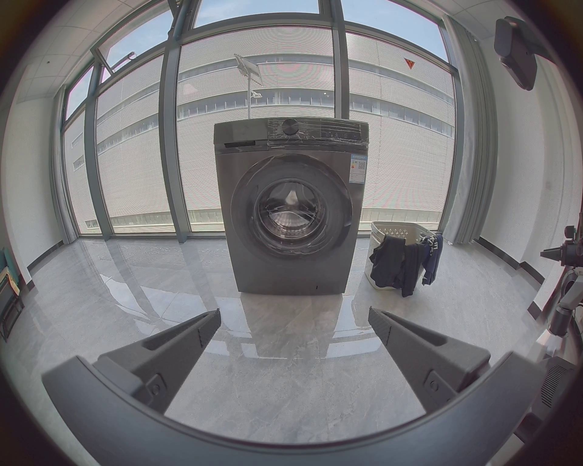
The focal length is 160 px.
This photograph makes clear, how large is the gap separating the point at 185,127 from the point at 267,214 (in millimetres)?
1291

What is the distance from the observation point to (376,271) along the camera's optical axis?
725 millimetres

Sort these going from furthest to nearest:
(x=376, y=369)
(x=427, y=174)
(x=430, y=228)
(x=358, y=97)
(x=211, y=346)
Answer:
1. (x=430, y=228)
2. (x=427, y=174)
3. (x=358, y=97)
4. (x=211, y=346)
5. (x=376, y=369)

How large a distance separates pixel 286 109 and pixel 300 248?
3.679 ft

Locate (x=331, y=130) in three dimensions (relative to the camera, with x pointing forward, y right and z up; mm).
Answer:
(493, 143, 363)

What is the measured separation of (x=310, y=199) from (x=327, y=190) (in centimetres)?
7.6

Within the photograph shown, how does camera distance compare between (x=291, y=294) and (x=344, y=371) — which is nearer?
(x=344, y=371)

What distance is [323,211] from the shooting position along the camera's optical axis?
631mm

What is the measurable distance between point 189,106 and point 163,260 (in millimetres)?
1376

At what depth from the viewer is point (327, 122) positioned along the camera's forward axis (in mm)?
485

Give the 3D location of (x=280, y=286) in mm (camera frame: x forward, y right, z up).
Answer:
(794, -53, -281)

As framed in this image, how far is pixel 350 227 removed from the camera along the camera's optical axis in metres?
0.651

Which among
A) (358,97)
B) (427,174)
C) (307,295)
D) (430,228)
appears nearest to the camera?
(307,295)

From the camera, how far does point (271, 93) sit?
1001 millimetres

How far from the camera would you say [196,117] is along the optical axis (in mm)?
1059

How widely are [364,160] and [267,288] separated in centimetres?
75.0

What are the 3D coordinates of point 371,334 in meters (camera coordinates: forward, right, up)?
(0.588, 0.362, -0.458)

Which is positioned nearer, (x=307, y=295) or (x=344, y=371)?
(x=344, y=371)

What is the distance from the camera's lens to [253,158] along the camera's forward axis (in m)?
0.541

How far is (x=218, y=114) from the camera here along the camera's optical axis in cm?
106.4

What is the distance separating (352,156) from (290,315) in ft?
2.451

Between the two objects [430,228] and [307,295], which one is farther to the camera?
[430,228]

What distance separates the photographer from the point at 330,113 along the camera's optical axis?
42.07 inches
